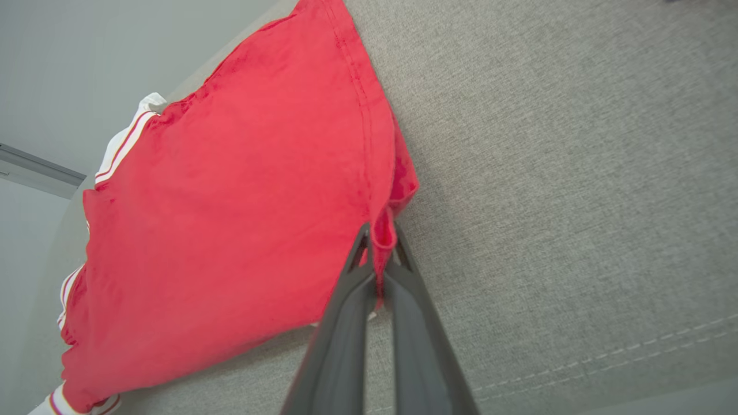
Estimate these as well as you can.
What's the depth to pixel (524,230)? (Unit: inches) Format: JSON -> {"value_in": 5.4}
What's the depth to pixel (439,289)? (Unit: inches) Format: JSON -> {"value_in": 5.9}
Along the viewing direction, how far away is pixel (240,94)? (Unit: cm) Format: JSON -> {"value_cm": 27.6}
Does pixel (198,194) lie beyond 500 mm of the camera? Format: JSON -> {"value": false}
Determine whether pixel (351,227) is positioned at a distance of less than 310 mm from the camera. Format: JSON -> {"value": true}
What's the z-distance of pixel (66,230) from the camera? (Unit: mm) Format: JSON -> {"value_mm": 460}
